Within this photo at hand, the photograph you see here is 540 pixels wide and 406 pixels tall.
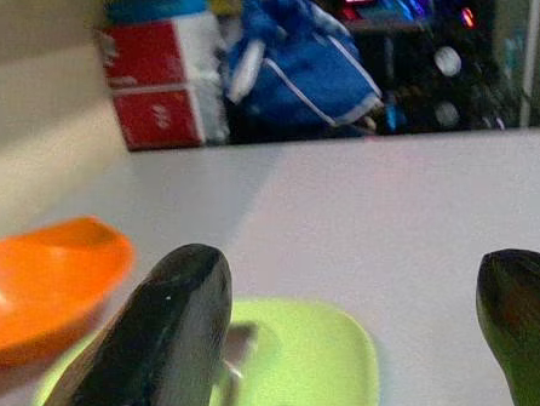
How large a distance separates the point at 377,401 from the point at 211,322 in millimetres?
231

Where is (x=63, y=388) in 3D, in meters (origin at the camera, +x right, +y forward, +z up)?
(-0.026, 0.063, -0.023)

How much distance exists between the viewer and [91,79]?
84.8 cm

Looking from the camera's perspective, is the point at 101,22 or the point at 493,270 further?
the point at 101,22

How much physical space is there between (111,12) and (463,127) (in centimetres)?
69.4

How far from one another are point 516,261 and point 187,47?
82.6 cm

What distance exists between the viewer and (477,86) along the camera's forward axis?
3.111 feet

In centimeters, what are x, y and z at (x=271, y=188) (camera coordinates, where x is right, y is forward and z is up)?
(0.4, 63.9, 1.8)

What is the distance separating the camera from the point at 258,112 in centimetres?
88.3

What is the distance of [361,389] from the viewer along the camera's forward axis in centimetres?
29.0

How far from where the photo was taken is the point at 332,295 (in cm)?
39.6

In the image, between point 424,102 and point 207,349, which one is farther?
point 424,102

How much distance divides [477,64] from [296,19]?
382 mm

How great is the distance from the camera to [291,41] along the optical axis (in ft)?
2.857

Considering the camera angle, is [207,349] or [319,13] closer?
[207,349]

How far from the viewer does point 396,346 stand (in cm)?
32.8

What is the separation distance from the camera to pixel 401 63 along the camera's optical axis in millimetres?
1023

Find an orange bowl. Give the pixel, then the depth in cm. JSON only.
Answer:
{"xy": [15, 286], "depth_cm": 44.6}
